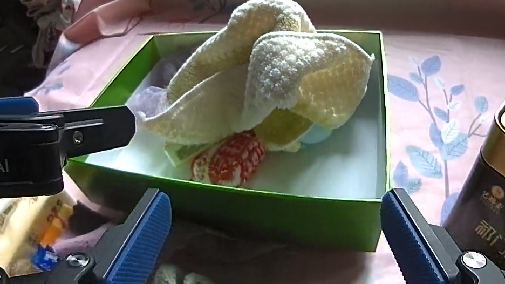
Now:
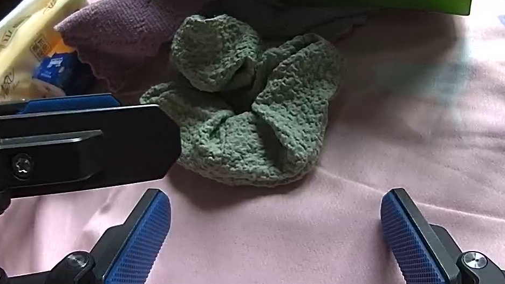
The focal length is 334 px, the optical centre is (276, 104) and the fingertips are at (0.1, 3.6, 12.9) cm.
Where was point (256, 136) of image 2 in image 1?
out of view
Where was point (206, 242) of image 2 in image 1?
out of view
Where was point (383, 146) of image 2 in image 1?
out of view
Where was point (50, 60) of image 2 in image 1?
[45, 252]
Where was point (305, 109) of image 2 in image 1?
out of view
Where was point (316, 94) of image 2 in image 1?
out of view
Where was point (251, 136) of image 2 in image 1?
out of view
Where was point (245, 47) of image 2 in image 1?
out of view
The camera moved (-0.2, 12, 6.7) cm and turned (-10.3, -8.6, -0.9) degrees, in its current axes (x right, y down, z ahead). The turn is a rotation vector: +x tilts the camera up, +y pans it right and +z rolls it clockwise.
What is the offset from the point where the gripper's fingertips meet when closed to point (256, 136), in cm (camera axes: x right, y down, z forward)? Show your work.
In image 1: out of view, so can't triangulate
Depth by eye ≈ 13.9 cm
Right of the camera = (x - centre x) × depth / focal length = (256 - 276) × 13.9 / 334 = -0.8 cm
Down from the camera = (y - centre y) × depth / focal length = (136 - 104) × 13.9 / 334 = 1.3 cm
Offset = (right, down, depth) - fingertips = (-0.8, 1.3, 13.9) - (0.1, 3.6, 12.9) = (-0.9, -2.3, 1.0) cm
Between the fingers? no
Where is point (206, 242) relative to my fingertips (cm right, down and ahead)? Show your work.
In image 1: out of view, so can't triangulate
Depth by eye ≈ 12.8 cm
Right of the camera ≈ -2.9 cm
Down from the camera ≈ 5.7 cm
Offset = (right, down, depth) - fingertips = (-2.9, 5.7, 12.8) - (0.1, 3.6, 12.9) = (-3.0, 2.1, -0.1) cm
Between the fingers? no
